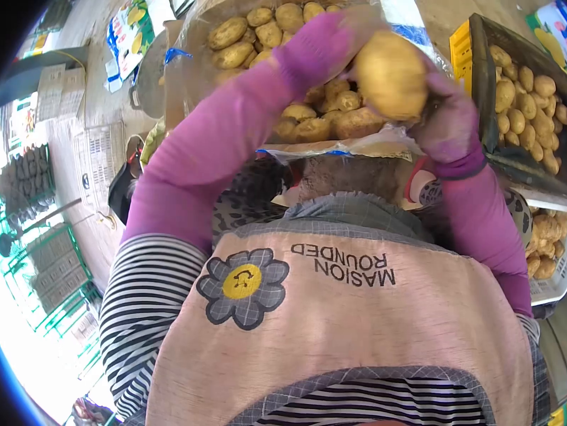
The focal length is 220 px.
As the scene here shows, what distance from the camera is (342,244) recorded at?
18.1 centimetres

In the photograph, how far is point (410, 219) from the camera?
310 millimetres

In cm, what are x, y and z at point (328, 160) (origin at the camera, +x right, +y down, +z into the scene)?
(14.2, -16.9, 67.5)

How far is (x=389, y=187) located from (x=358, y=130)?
1.150 ft

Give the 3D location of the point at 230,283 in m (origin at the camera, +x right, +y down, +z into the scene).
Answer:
(-0.039, 0.050, 0.149)

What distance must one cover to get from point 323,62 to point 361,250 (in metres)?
0.17

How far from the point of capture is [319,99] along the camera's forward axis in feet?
1.49

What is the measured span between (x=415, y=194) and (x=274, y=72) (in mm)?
573

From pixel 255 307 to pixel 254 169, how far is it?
43.8 centimetres

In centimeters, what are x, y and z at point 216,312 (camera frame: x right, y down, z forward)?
(-4.5, 6.4, 12.8)

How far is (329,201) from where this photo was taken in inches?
13.43

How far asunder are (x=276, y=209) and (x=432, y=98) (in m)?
0.37

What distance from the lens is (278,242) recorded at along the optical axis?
0.584 ft

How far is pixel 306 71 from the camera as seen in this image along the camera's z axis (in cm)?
17.0

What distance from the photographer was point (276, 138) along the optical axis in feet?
1.48

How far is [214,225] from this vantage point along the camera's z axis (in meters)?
0.39

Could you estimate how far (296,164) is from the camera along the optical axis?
72.4 cm
